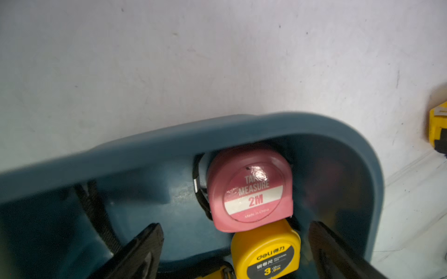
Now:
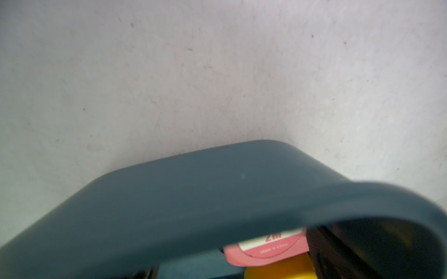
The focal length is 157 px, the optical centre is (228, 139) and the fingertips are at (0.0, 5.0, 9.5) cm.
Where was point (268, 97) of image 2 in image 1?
[245, 79]
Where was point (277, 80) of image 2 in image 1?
[252, 64]
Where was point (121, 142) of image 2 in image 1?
[112, 118]
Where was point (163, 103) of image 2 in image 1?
[151, 82]
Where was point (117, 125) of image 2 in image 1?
[108, 103]
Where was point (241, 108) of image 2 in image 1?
[222, 88]
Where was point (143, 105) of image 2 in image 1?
[133, 84]
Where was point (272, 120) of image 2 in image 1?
[250, 99]
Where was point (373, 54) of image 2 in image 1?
[331, 43]
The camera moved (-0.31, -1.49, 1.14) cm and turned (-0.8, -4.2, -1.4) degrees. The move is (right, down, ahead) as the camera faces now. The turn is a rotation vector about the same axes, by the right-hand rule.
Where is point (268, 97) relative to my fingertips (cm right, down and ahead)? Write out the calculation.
Same point in image 1: (245, 79)
Lens distortion: small, but non-square pixels can throw off triangulation
Depth by eye: about 8.4 cm
Right of the camera: about 2.1 cm
Down from the camera: about -2.1 cm
From the fingertips = (right, down, depth) - fingertips = (2.1, -2.1, 8.4) - (0.0, 5.0, 9.5) = (2.1, -7.1, -1.1) cm
Is that point where the fingertips would close? no
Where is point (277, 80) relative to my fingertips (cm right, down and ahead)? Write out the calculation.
Same point in image 1: (252, 64)
Lens distortion: small
Corrected for the turn = (252, 64) rotated by (0.8, 4.2, 1.4) degrees = (266, 61)
Disparity in y = 61 - 80 = -19 px
Pixels from centre = 61 - 139 = -78 px
Depth = (focal length * move down - pixels from centre * move ahead) / disparity = (157 * (-1.49) - (-78) * 1.14) / (-19) = (-233.93 - (-88.92)) / (-19) = -145.01 / (-19) = 7.6 cm
Right of the camera: about 2.4 cm
Down from the camera: about -2.7 cm
From the fingertips = (right, down, depth) - fingertips = (2.4, -2.7, 7.6) - (0.0, 5.0, 9.5) = (2.4, -7.7, -1.9) cm
Is that point where the fingertips would close? no
